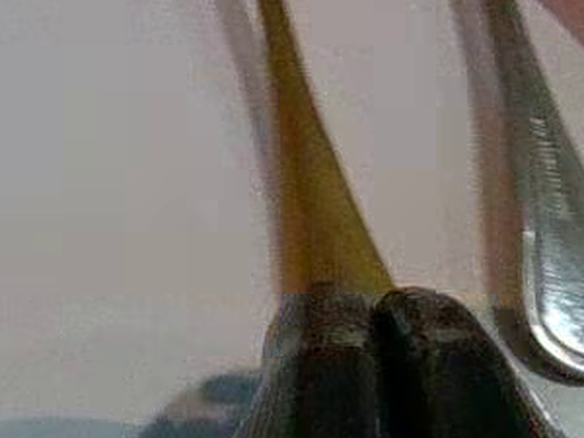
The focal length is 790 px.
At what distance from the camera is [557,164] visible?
131mm

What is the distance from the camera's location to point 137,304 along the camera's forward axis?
0.11 metres

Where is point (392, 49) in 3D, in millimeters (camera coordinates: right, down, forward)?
(19, -31, 146)

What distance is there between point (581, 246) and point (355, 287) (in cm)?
3.7

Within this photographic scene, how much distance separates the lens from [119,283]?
0.366 ft

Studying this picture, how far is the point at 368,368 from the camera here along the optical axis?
3.10 inches

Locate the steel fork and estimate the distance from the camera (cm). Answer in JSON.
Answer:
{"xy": [534, 127], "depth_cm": 13.6}

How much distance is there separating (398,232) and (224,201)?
0.088 feet

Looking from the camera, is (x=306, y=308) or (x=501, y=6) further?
(x=501, y=6)

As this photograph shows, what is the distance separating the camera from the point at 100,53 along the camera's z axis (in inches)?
5.40

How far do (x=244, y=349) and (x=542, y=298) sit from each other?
4.5cm

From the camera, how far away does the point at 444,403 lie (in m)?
0.07

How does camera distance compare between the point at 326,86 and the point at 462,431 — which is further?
the point at 326,86

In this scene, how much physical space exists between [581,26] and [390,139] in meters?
0.05

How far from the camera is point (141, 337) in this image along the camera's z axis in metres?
0.11

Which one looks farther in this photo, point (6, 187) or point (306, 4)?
point (306, 4)

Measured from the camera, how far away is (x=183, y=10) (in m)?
0.15

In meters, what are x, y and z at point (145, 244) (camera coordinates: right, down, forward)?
(-0.021, 0.004, 0.115)
